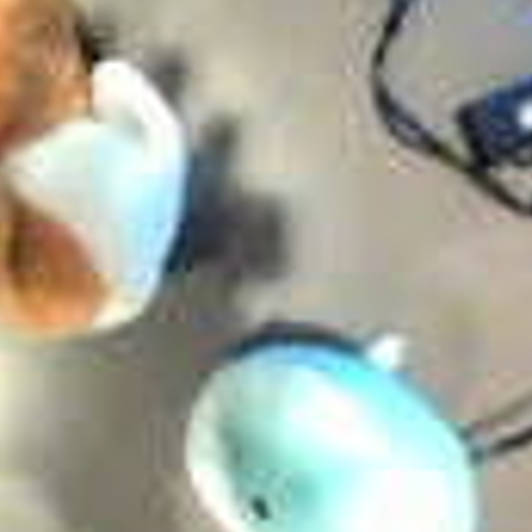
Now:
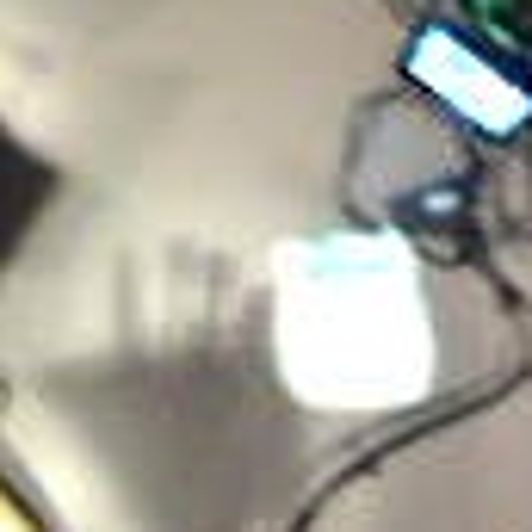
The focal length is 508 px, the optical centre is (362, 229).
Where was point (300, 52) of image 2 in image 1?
out of view
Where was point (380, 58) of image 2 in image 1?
out of view
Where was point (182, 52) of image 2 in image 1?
out of view
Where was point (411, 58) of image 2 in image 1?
out of view
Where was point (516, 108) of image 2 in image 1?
out of view
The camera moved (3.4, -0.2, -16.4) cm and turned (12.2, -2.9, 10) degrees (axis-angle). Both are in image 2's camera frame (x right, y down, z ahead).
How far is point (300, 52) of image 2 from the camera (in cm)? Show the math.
Match in image 1: out of view, so can't triangulate
Depth ≈ 44.1 cm
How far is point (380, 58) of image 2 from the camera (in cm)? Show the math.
Match in image 1: out of view, so can't triangulate
Depth ≈ 46.5 cm
